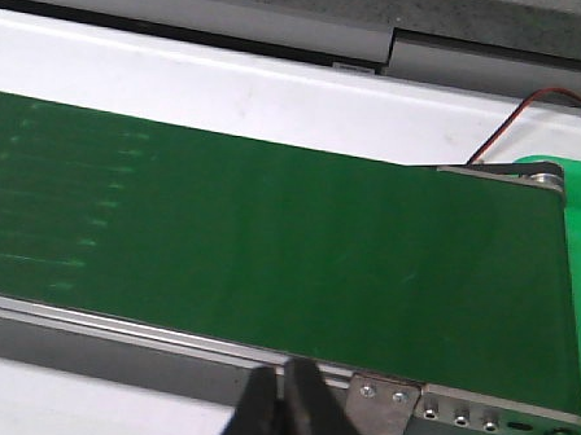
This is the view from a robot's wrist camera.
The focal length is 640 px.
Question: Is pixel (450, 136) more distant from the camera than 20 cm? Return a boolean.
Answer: True

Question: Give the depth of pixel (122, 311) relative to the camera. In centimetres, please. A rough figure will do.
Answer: Around 32 cm

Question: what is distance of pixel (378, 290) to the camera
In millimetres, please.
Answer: Around 338 mm

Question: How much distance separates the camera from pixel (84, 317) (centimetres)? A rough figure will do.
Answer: Around 32 cm

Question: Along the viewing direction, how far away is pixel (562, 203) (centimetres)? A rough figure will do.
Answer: Around 39 cm

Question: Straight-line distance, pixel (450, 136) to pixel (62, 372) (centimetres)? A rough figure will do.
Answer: Around 35 cm

